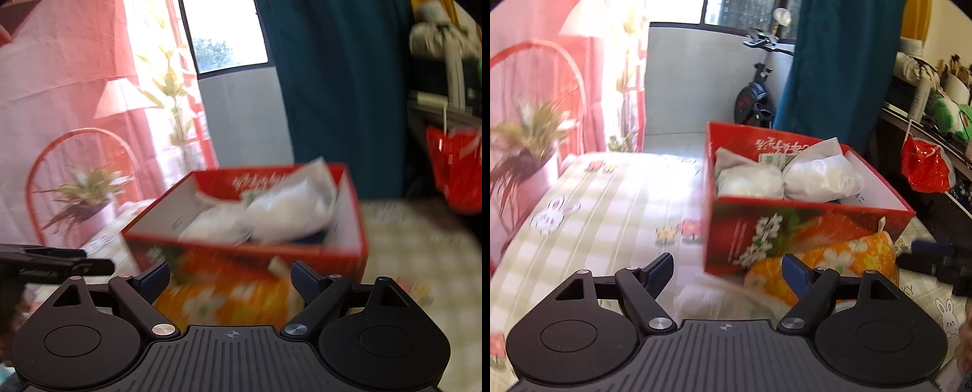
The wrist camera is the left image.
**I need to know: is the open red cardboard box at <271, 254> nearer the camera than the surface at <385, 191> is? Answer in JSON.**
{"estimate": true}

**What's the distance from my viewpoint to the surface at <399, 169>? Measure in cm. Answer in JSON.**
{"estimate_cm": 41.0}

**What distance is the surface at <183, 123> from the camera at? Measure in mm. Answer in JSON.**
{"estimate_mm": 931}

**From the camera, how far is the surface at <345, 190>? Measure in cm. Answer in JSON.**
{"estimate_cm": 30.8}

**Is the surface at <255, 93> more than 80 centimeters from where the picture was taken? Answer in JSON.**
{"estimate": true}

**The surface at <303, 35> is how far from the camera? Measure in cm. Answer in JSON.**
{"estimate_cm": 34.4}

